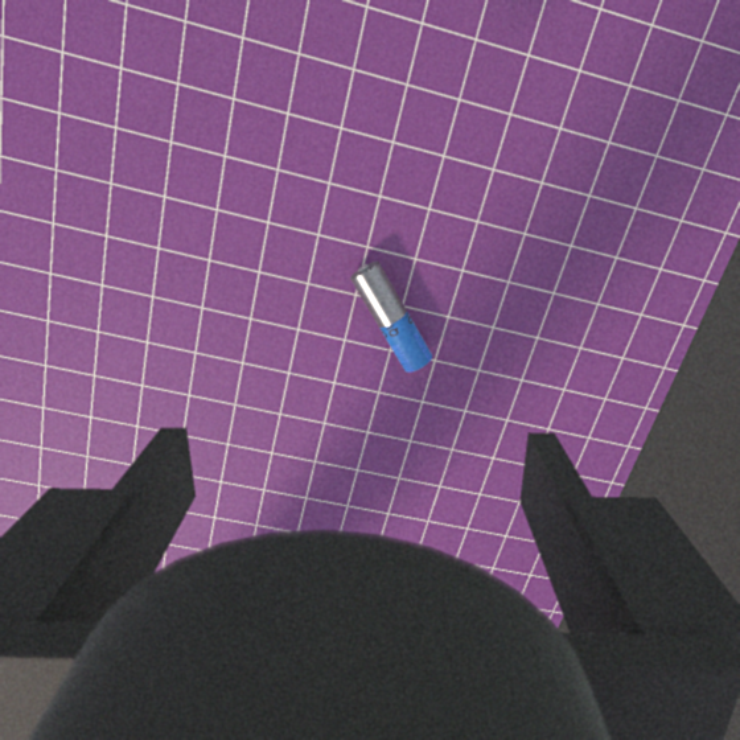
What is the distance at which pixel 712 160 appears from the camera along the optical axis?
237 mm

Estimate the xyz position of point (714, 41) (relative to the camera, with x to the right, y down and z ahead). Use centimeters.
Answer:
(13.6, -13.0, 22.1)

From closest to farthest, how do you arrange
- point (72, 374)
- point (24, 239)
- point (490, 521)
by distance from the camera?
point (24, 239)
point (72, 374)
point (490, 521)

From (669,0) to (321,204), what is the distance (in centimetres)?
15.5

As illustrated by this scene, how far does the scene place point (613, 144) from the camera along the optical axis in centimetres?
23.3

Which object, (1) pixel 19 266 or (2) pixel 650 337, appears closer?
(1) pixel 19 266

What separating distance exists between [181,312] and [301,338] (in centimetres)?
5.5

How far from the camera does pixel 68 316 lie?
0.250 m

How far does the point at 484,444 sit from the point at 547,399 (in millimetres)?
38

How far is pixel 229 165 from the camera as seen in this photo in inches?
9.06

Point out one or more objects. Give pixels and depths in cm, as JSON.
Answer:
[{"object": "battery", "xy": [391, 316], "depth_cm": 24.0}]

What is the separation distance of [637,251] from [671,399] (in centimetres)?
7.8

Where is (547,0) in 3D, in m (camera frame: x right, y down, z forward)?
(0.068, -0.141, 0.214)

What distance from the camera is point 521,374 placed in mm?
268

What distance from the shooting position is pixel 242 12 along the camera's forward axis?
211mm

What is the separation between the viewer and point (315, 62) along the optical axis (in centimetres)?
21.8

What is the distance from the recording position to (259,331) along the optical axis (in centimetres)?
25.5

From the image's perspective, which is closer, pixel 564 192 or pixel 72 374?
pixel 564 192
